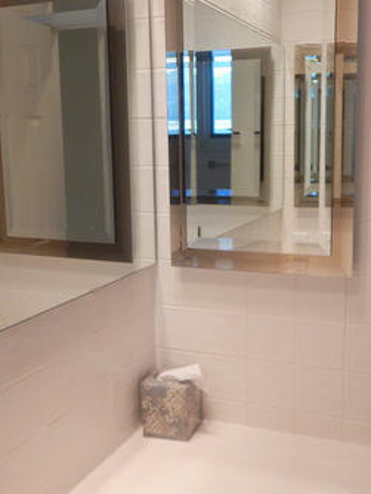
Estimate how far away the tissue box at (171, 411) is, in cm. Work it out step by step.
Endpoints: (170, 377), (170, 440)
Physical size ≈ 14.5 cm
Size in the image = 440 − 377 = 63 px
Focal length ≈ 600 px
Depth = focal length × physical size ÷ size in the image = 600 × 14.5 ÷ 63 = 138.1 cm
